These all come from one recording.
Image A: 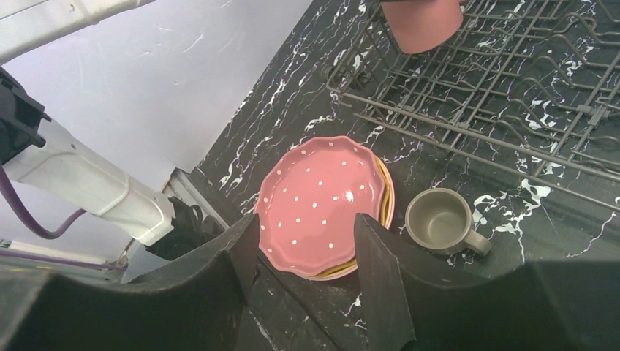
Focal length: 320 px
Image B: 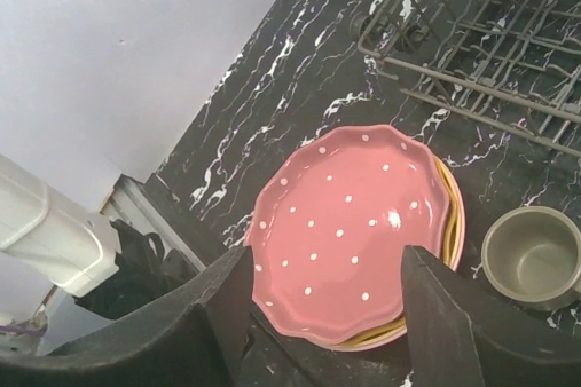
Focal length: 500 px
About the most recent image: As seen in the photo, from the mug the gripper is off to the left.
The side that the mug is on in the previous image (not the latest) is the right.
